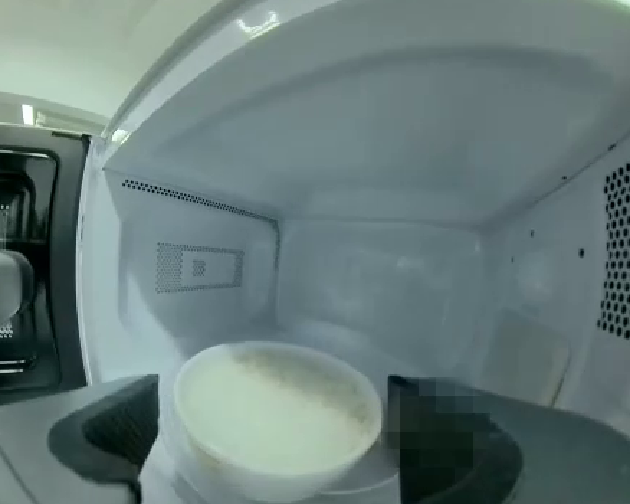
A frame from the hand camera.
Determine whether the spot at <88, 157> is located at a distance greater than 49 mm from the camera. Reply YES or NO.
YES.

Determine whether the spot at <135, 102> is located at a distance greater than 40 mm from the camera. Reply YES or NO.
YES.

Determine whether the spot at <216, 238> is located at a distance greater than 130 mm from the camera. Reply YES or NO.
YES.

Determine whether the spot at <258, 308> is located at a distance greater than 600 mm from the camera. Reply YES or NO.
NO.

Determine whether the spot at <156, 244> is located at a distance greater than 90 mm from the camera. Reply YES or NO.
YES.

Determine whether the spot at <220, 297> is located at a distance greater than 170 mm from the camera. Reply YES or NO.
YES.

